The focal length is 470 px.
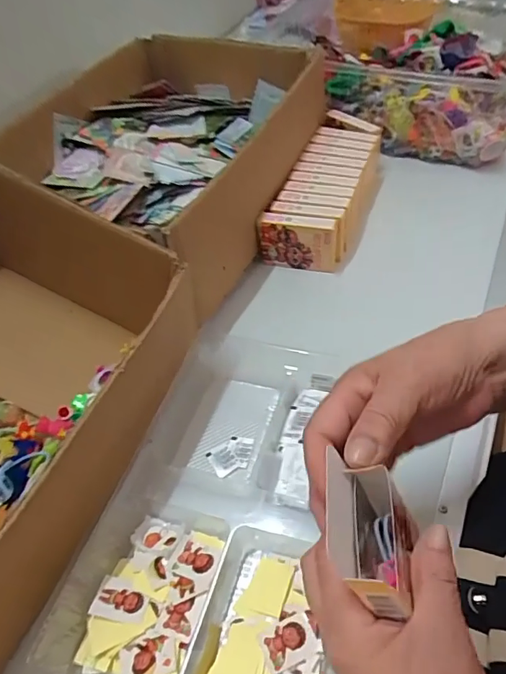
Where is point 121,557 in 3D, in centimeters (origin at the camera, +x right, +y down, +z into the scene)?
(-11.0, 18.6, 38.6)

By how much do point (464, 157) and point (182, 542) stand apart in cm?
67.4

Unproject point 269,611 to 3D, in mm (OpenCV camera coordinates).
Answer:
(13, 213, 343)

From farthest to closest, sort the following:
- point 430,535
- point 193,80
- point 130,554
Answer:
point 193,80 → point 130,554 → point 430,535

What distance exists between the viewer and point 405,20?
89.1cm

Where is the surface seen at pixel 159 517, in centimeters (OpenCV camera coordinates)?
(-8.1, 16.0, 40.5)

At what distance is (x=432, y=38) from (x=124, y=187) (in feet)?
1.898

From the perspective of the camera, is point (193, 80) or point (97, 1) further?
point (97, 1)

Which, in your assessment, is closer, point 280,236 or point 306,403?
point 306,403

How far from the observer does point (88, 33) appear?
1.539 metres

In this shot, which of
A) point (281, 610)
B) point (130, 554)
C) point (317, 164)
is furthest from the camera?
point (317, 164)

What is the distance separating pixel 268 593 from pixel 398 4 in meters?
0.962

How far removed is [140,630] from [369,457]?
23.5cm

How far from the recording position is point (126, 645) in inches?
13.00

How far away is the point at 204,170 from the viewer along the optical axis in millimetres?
620

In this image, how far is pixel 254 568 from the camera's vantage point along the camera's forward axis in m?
0.372

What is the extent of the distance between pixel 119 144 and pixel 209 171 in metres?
0.129

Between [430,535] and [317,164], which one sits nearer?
[430,535]

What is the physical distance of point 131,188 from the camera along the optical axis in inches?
24.08

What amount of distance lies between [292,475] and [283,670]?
15.1 centimetres

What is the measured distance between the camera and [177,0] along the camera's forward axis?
128.5 cm

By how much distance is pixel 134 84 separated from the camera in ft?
2.481

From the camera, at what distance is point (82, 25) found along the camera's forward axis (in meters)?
1.517
